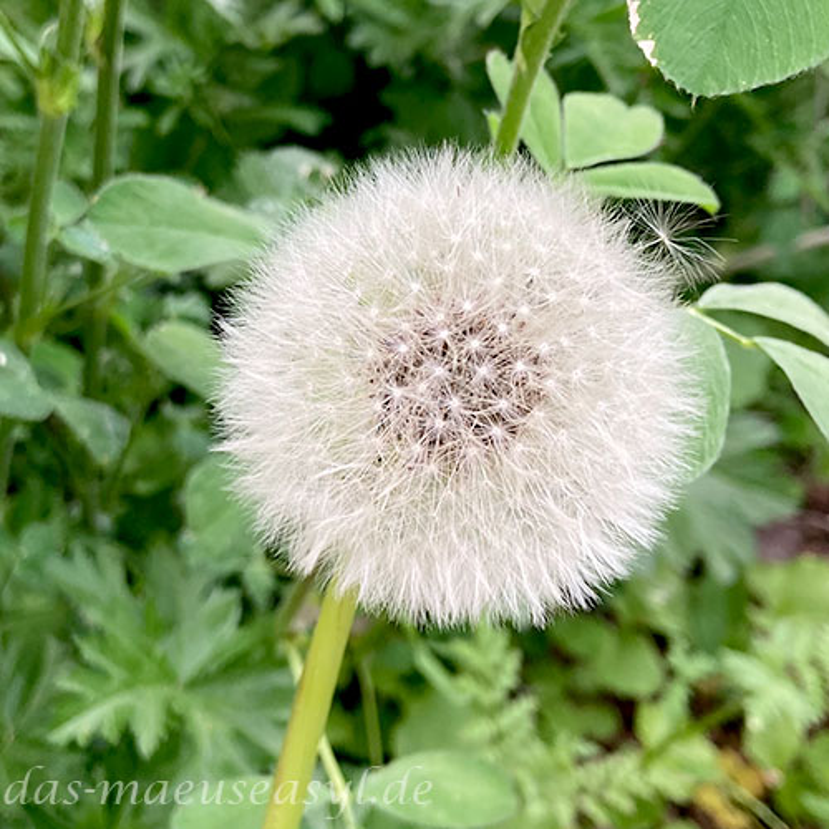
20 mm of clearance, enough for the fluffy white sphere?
Nope.
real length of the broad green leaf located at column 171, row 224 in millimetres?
22
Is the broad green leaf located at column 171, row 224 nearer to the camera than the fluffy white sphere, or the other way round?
fluffy white sphere
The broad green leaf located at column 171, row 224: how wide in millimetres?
12
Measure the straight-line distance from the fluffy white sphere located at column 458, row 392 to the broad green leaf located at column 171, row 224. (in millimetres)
56
